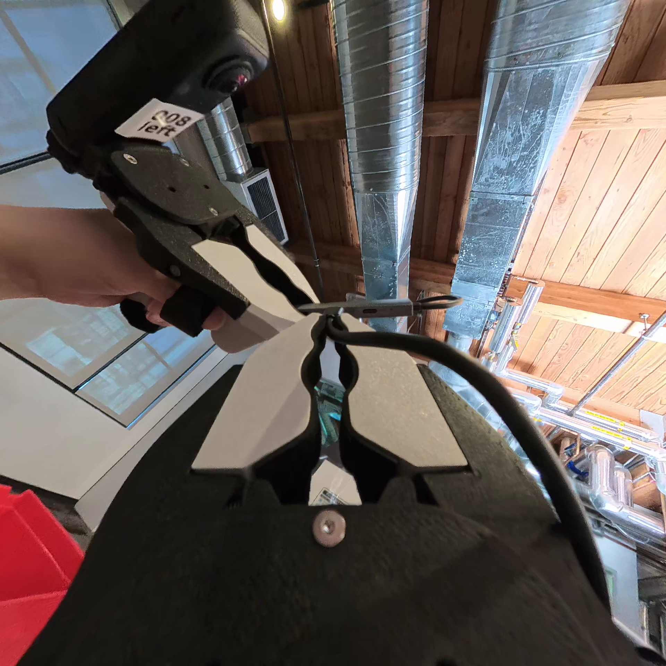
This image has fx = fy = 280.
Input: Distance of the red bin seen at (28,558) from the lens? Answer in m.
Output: Around 0.391 m
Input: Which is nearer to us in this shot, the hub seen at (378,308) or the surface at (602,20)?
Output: The hub seen at (378,308)
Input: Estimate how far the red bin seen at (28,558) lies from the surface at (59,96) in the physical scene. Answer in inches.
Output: Around 22.9 in
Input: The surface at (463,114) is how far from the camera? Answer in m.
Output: Around 1.660 m
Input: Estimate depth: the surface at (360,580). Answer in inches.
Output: Around 1.7 in
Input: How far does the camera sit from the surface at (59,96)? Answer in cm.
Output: Around 13.0 cm
